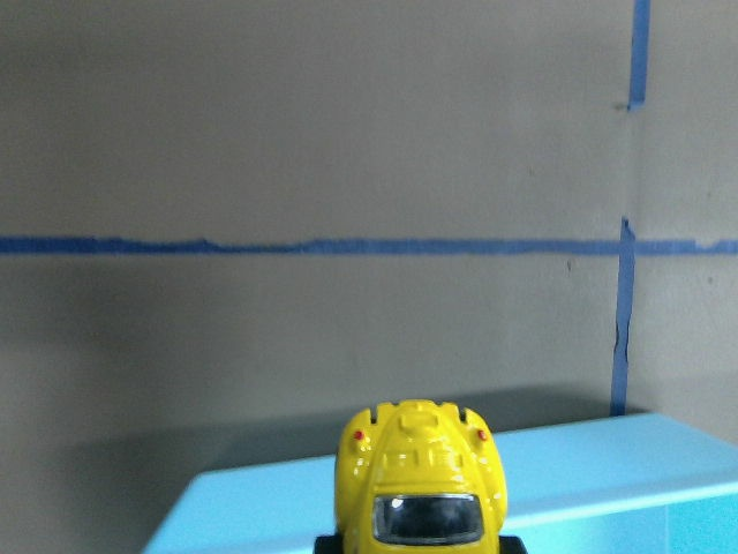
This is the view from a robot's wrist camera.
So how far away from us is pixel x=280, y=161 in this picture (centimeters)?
Around 30.1 cm.
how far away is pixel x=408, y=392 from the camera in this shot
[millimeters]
Depth: 326 mm.
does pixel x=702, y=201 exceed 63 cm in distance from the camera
No.
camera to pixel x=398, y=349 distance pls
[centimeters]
Looks like 32.2 cm.
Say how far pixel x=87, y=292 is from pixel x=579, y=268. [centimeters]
About 28.9 cm.
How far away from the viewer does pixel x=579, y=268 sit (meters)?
It's about 0.327 m away.
